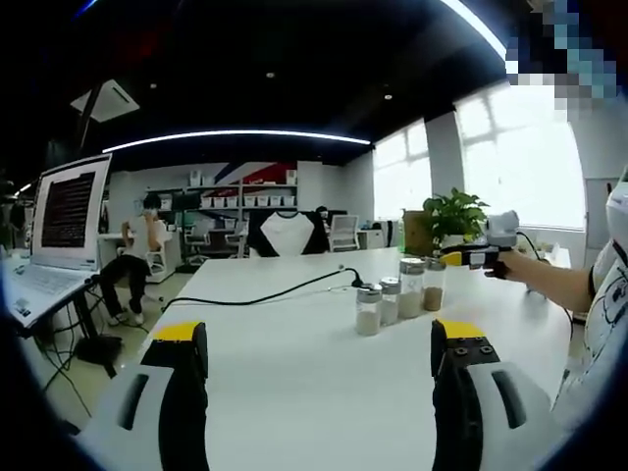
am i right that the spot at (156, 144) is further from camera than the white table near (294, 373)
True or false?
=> True
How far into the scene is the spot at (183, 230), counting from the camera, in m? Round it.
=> 3.13 m
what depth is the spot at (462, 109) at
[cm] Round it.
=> 202 cm
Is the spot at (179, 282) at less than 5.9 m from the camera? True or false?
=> True
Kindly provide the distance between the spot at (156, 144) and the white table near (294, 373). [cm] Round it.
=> 549 cm
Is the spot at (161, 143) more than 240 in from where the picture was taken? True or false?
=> False
